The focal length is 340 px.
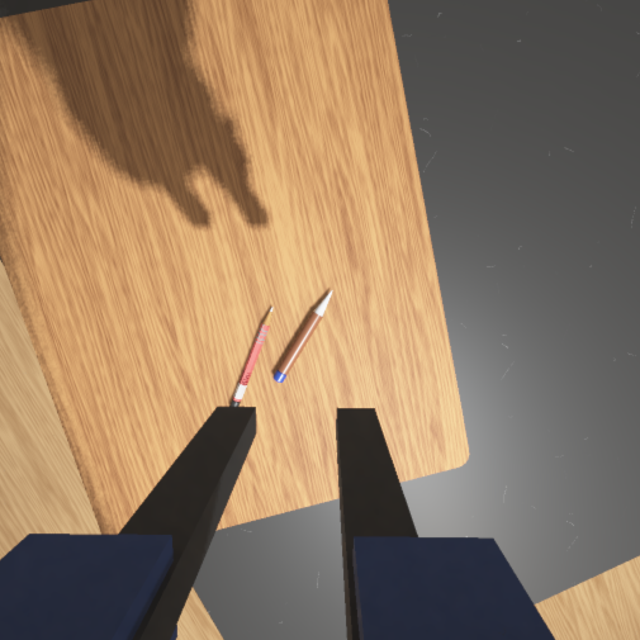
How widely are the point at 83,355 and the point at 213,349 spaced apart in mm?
108

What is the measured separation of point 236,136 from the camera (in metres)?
0.270

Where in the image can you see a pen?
[300, 341]

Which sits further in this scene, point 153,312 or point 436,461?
point 436,461

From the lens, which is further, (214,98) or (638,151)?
(638,151)

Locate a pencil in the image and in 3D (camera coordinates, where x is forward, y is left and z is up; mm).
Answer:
(251, 360), at (289, 58, -34)

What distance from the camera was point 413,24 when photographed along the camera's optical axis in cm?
26.5

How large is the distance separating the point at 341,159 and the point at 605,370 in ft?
1.027

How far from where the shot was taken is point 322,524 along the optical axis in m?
0.321

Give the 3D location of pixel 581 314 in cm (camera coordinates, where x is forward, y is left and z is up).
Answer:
(30.4, -24.1, 0.5)

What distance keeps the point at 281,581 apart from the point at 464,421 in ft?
0.763

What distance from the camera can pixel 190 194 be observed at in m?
0.275

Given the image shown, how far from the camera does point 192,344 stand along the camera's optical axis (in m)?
0.292

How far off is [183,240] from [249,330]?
91 mm

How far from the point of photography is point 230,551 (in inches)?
12.63

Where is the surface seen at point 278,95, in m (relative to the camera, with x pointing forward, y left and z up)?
(0.267, 0.033, 0.179)

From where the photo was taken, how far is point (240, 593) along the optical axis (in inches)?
12.88

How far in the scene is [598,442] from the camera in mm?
323

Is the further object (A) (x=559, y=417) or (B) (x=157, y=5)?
(A) (x=559, y=417)
